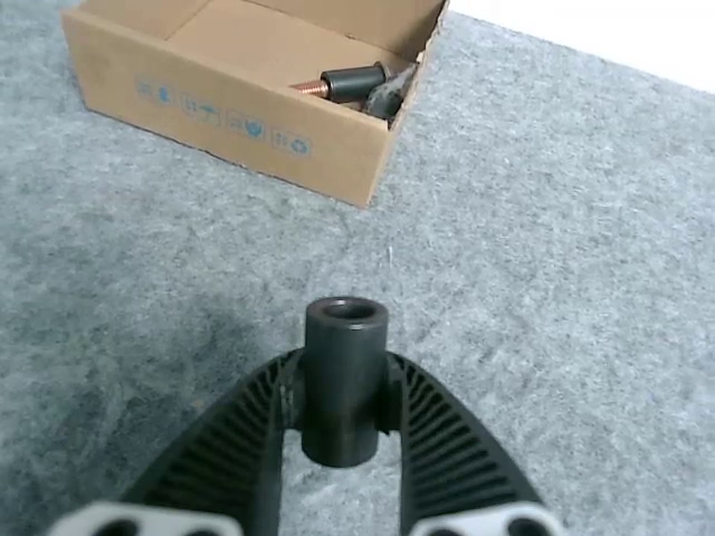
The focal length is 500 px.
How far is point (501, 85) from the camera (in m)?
0.345
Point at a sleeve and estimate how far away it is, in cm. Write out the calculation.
Pixel: (343, 419)
Opposite edges: (339, 297), (344, 467)
Apparent size = √((344 − 339)² + (467 − 297)²) = 170 px
True size ≈ 4.0 cm
Distance from the camera = focal length × true size ÷ apparent size = 500 × 4.0 ÷ 170 = 11.8 cm
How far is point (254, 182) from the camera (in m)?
0.248
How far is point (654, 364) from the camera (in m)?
0.228
